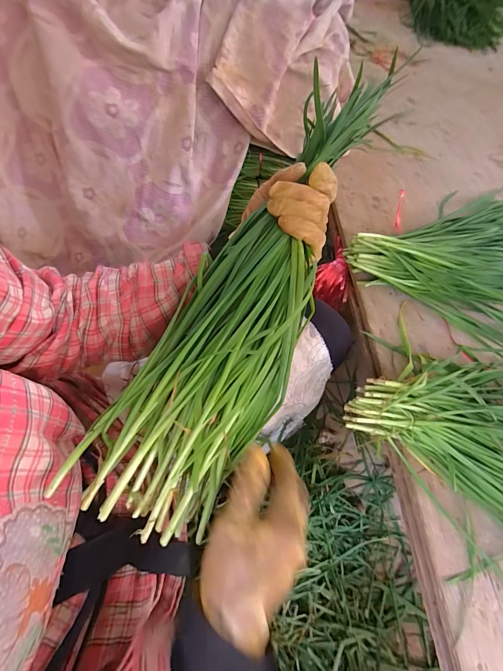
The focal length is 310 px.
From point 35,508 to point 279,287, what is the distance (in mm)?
250

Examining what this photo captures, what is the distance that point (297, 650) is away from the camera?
1.690 feet

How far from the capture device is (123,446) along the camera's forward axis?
9.22 inches

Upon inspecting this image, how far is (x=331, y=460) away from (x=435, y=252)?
1.601 ft

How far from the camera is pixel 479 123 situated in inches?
29.63

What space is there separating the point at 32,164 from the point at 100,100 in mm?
195

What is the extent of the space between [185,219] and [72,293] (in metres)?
0.38

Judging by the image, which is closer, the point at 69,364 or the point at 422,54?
the point at 69,364

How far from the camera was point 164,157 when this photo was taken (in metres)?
0.54

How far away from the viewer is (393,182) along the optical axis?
2.001ft

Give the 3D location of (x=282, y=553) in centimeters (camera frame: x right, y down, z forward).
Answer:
(2.0, 14.7, 21.7)

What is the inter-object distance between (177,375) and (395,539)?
67.8cm

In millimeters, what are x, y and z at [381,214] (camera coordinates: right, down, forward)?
(230, -219, 560)

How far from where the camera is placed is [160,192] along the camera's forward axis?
0.57m

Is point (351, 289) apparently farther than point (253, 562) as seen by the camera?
Yes

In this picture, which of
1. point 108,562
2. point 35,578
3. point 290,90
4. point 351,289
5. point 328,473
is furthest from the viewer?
point 328,473

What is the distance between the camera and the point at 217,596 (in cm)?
20.1

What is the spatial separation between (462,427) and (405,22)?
1.27 meters

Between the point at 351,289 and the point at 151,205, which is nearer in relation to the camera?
the point at 351,289

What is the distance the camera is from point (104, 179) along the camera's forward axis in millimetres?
553

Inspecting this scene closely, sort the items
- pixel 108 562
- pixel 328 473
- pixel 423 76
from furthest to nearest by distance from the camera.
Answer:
pixel 423 76, pixel 328 473, pixel 108 562

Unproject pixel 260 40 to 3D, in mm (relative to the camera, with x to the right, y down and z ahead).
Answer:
(14, -499, 508)

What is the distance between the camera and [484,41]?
3.172ft
